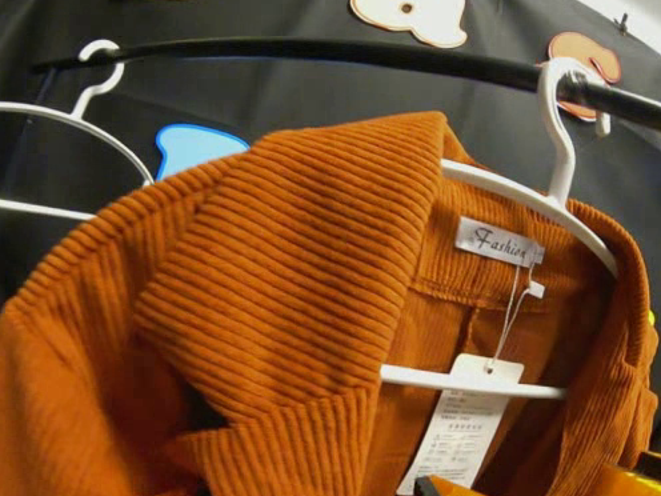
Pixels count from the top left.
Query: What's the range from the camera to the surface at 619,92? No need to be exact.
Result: 17 centimetres
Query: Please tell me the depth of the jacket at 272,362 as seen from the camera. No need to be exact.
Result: 11 centimetres
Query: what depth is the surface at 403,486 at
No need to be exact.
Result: 18 centimetres
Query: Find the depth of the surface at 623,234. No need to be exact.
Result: 19 centimetres
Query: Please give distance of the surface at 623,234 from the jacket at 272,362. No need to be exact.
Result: 19 centimetres
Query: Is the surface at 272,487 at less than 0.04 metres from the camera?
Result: No
